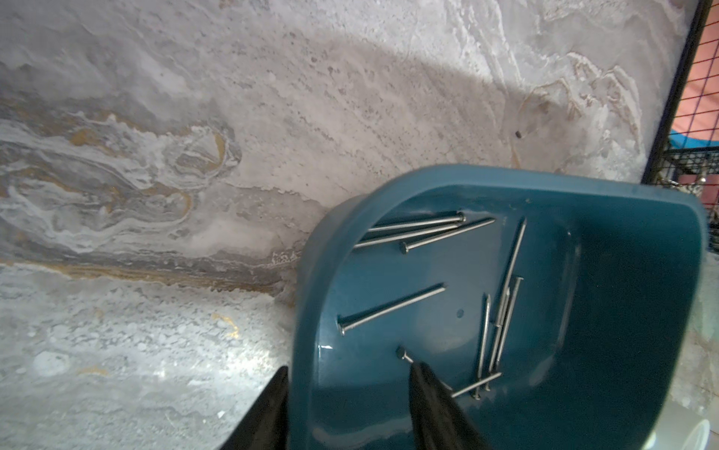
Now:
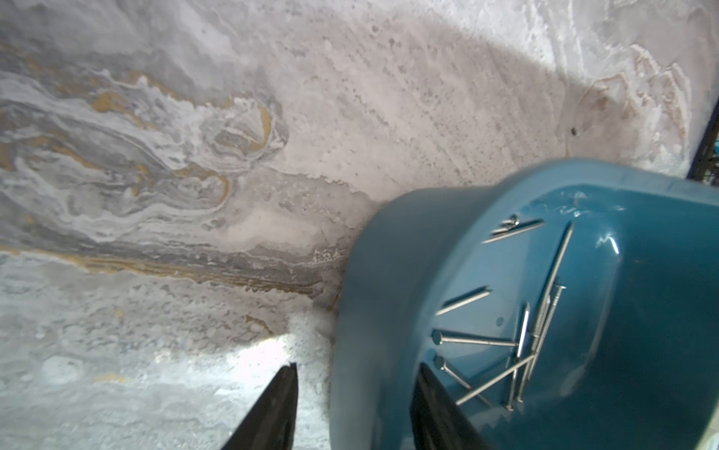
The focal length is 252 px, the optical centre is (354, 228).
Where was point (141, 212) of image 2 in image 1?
[114, 226]
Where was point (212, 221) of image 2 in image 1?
[177, 231]
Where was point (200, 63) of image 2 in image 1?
[160, 100]
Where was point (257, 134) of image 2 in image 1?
[213, 155]
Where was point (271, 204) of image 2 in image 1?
[230, 214]
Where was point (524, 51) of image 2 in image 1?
[459, 67]
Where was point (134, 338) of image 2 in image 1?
[113, 334]
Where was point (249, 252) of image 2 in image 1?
[212, 256]
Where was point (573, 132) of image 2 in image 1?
[517, 135]
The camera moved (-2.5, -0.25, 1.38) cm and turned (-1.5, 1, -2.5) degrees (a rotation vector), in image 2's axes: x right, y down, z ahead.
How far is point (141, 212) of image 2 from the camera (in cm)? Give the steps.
In image 1: (114, 226)
Lens distortion: small
With the camera's turn undone = (114, 226) rotated by (1.5, -1, 2.5) degrees = (106, 209)
Disparity in x = 106 - 141 = -35 px
Pixels from centre = 106 - 354 = -248 px
Depth = (focal length * move right - pixels from centre * move ahead) / disparity = (252 * (-2.5) - (-248) * 1.38) / (-35) = (-630 - (-342.24)) / (-35) = -287.76 / (-35) = 8.2 cm
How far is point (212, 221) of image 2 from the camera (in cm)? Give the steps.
In image 1: (177, 231)
Lens distortion: small
With the camera's turn undone = (177, 231) rotated by (1.5, -1, 2.5) degrees = (170, 216)
Disparity in x = 170 - 212 = -42 px
Pixels from centre = 170 - 354 = -184 px
Depth = (focal length * move right - pixels from centre * move ahead) / disparity = (252 * (-2.5) - (-184) * 1.38) / (-42) = (-630 - (-253.92)) / (-42) = -376.08 / (-42) = 9.0 cm
